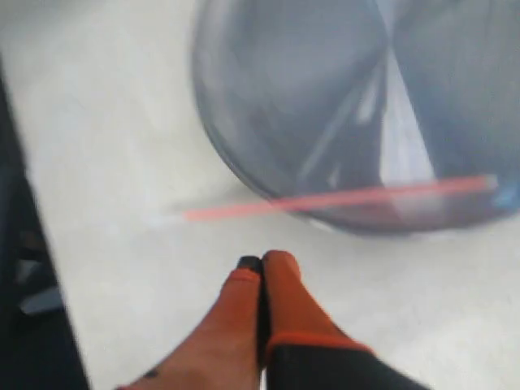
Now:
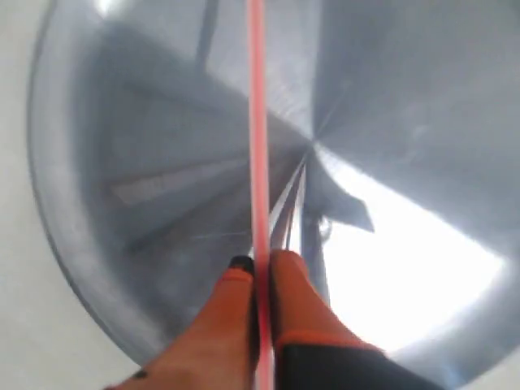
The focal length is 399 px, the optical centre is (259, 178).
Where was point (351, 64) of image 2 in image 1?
out of view
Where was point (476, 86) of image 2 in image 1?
out of view
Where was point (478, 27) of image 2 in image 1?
out of view
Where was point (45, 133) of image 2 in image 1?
out of view
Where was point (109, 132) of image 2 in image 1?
out of view
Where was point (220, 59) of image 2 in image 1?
out of view
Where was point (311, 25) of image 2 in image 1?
out of view
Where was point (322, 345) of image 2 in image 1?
on the gripper
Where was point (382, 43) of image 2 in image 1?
out of view
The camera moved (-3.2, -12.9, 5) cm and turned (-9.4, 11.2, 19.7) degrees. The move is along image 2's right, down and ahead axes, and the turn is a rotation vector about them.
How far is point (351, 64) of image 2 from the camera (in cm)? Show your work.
Match in image 1: out of view, so can't triangulate
Depth ≈ 18.8 cm
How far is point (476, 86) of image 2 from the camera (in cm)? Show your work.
Match in image 1: out of view, so can't triangulate
Depth ≈ 18.5 cm
